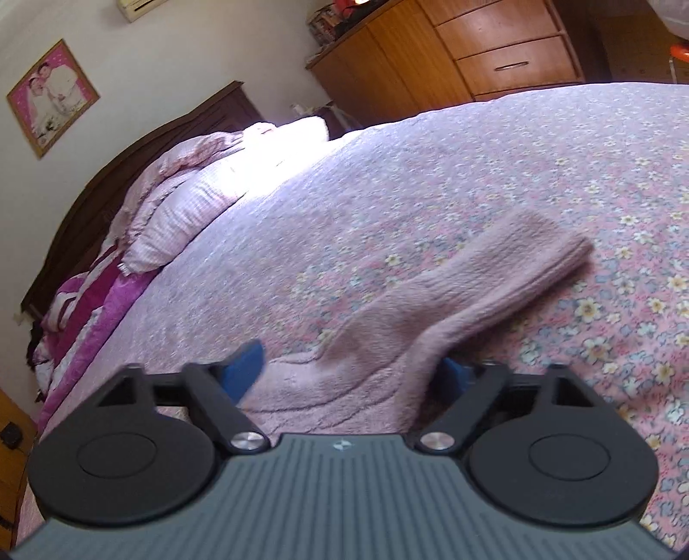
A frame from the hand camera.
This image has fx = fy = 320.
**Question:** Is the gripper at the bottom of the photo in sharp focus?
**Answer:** No, the gripper looks blurry.

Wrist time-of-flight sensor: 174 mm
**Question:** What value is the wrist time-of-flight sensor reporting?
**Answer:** 174 mm

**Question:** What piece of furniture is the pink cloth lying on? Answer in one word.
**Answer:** Bed

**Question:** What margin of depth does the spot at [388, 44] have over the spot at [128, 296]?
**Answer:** 354 mm

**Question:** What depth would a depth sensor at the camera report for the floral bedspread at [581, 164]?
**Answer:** 171 mm

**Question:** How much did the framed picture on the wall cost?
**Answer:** The photo can't show what the framed picture cost.

